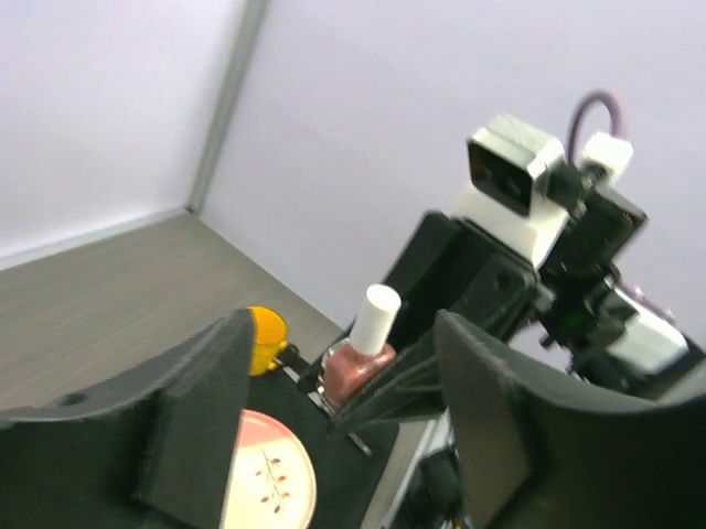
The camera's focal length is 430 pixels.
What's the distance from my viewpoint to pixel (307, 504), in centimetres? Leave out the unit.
58.8
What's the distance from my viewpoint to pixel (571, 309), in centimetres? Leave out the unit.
31.9
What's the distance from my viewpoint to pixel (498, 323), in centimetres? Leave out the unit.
21.6
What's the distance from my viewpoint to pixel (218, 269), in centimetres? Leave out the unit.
91.0
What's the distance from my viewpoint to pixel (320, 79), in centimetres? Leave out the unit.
82.7
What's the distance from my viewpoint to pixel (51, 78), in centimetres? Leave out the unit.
60.7
